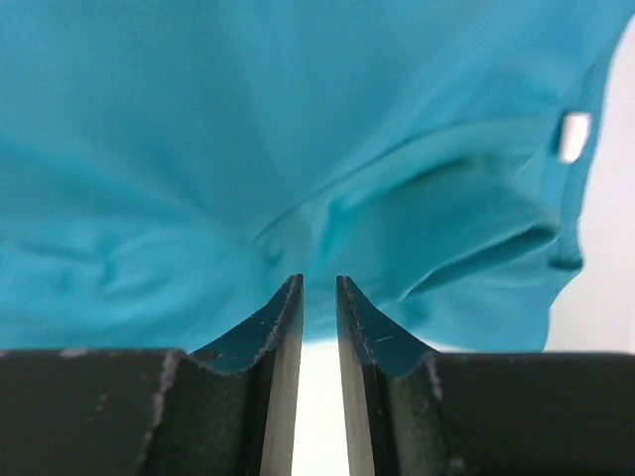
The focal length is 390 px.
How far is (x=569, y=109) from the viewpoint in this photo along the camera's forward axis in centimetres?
22.1

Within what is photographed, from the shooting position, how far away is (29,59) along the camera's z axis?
0.595ft

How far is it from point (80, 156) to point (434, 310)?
0.23 meters

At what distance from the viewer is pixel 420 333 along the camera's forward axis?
25.8 cm

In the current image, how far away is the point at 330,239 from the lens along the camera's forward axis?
0.767ft

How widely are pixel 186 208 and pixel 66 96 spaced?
0.258ft

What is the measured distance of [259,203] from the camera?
0.23 metres

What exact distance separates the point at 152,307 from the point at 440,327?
184 mm

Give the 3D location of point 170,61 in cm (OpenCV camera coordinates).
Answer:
(-7.6, -9.0, 19.4)

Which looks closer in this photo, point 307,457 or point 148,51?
point 148,51

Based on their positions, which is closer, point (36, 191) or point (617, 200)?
point (36, 191)

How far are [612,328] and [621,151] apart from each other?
13.5 centimetres

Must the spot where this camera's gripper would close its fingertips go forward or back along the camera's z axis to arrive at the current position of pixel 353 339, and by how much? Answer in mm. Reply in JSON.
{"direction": "back", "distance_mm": 61}

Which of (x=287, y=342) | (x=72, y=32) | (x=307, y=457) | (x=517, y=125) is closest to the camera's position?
(x=287, y=342)

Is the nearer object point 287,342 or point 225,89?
point 287,342

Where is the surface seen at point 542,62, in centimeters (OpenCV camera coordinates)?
(12.1, -9.8, 21.1)

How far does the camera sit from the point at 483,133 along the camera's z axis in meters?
0.22

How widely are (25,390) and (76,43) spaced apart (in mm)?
206

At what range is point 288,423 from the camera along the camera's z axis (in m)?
0.10

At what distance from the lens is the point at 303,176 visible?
22.1 centimetres

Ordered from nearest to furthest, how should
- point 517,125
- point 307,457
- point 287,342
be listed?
point 287,342 < point 517,125 < point 307,457

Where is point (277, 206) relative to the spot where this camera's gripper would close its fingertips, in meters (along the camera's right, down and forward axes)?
(-0.025, -0.037, 0.078)

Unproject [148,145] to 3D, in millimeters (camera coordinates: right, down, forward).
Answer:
(-92, -51, 205)

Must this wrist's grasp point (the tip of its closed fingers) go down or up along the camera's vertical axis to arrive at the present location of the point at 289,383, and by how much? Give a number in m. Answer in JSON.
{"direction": "down", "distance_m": 0.019}

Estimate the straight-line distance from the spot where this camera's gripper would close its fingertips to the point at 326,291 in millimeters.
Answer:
95

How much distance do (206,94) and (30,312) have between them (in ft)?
0.54

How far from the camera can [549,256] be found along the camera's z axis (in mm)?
251
